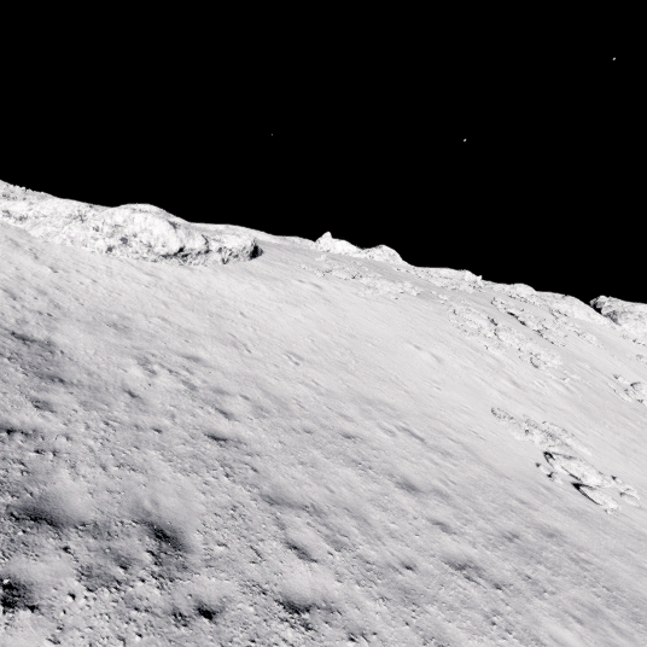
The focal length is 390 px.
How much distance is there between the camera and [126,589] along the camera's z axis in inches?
198

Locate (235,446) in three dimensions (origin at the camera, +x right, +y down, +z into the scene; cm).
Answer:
(-208, 289, 914)

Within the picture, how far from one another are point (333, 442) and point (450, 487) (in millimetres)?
3546

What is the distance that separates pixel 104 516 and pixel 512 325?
1268 inches

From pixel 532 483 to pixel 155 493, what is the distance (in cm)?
1203

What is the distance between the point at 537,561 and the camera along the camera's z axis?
9.56 meters

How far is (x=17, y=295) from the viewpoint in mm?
12284

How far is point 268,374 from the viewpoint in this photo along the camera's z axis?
1343cm

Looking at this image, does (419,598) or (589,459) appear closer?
(419,598)

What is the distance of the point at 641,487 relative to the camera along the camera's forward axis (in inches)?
641

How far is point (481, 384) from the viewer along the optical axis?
1984cm

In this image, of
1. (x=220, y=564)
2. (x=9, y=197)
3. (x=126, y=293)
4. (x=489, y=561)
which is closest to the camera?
(x=220, y=564)

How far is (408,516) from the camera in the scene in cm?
926

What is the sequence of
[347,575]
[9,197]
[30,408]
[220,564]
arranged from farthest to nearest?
1. [9,197]
2. [30,408]
3. [347,575]
4. [220,564]

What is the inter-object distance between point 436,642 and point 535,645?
225 cm

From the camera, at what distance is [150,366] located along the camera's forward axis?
11032mm

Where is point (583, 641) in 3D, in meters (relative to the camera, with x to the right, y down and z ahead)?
(4.95, 6.07, 7.74)

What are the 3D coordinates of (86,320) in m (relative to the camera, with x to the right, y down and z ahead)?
(-7.74, -0.10, 12.32)

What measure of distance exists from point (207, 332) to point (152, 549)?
986cm

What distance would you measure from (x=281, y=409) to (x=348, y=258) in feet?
91.9

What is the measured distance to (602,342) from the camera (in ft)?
149

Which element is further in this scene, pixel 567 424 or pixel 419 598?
pixel 567 424

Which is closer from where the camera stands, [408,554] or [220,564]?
[220,564]
